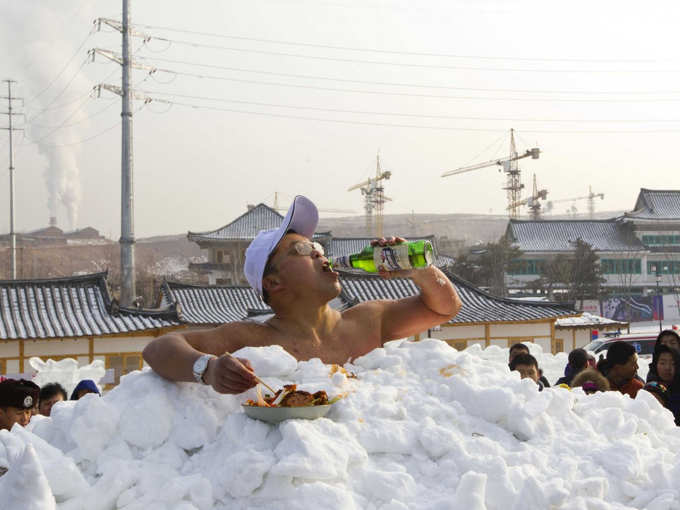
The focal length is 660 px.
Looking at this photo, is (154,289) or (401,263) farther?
(154,289)

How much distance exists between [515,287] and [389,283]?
17.6 meters

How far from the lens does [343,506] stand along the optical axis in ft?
5.36

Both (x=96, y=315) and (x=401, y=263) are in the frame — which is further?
(x=96, y=315)

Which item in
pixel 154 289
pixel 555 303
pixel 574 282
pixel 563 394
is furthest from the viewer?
pixel 154 289

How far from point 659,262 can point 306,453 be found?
38196 millimetres

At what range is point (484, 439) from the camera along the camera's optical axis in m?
1.97

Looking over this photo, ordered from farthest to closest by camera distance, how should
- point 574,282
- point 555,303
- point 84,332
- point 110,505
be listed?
point 574,282 > point 555,303 > point 84,332 > point 110,505

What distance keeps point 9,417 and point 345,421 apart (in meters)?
2.63

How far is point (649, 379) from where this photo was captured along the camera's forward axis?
4.63 meters

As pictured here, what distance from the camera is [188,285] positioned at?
19701mm

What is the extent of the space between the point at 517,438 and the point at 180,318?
12.9 metres

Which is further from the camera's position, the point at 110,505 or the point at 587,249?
the point at 587,249

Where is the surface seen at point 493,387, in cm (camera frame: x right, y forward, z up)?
(50, 214, -43)

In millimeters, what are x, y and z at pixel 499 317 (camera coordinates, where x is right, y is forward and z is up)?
(3683, 15150, -1455)

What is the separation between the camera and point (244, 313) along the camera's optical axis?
18921mm

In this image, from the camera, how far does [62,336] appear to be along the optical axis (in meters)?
12.5

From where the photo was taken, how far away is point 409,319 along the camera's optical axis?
271cm

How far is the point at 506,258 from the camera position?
3111cm

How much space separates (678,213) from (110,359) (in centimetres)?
3253

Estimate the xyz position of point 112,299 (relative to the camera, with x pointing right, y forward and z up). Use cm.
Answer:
(-480, 1383, -95)

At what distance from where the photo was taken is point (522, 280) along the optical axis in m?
34.7

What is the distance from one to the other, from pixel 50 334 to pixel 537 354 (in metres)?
8.88
